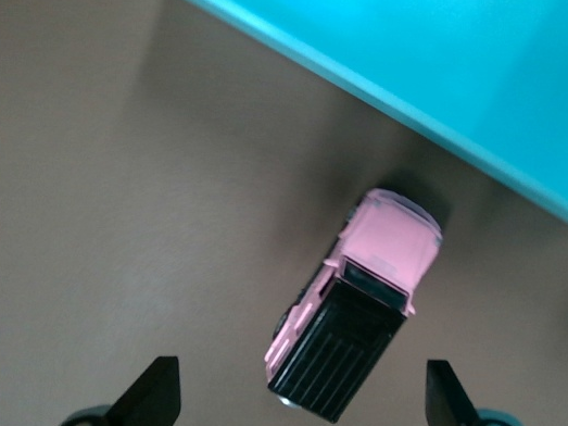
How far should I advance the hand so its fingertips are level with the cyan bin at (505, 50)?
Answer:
Approximately 6.4 centimeters.
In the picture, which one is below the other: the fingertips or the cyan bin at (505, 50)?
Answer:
In the picture, the fingertips are below the cyan bin at (505, 50).
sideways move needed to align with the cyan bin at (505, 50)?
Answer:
About 9.9 centimeters right, I think.
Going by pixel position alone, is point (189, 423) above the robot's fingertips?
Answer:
No.
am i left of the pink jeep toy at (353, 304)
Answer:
Yes
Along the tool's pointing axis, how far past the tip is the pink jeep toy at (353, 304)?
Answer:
Approximately 1.0 centimeters.
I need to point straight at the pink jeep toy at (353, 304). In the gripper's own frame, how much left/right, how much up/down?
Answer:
The gripper should go 1.9 centimeters right and 2.2 centimeters up.
